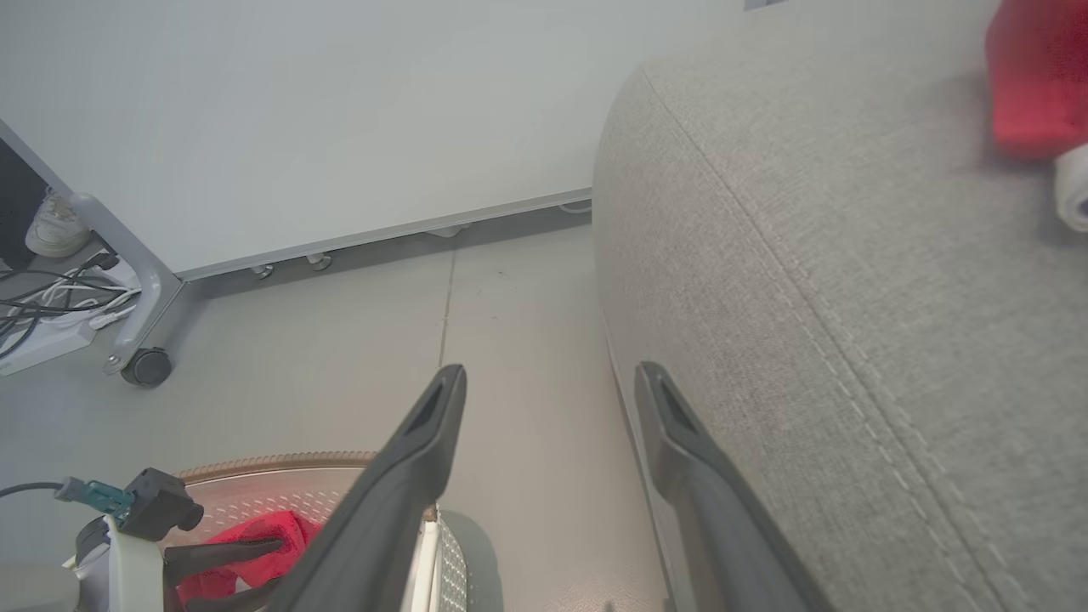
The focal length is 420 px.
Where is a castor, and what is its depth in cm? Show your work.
Location: (145, 367)
Opposite edges: (136, 384), (163, 349)
Size in pixels = √((163 - 136)² + (384 - 349)²) = 44 px
True size ≈ 6.3 cm
Depth = focal length × true size / size in pixels = 420 × 6.3 / 44 = 60.1 cm
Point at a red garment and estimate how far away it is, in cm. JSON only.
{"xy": [256, 535], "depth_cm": 33.8}
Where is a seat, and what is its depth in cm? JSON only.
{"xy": [807, 297], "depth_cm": 13.0}
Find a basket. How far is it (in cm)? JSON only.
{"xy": [280, 463], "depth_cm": 33.9}
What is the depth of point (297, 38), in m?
0.476
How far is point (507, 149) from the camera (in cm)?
60.5
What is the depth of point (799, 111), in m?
0.172
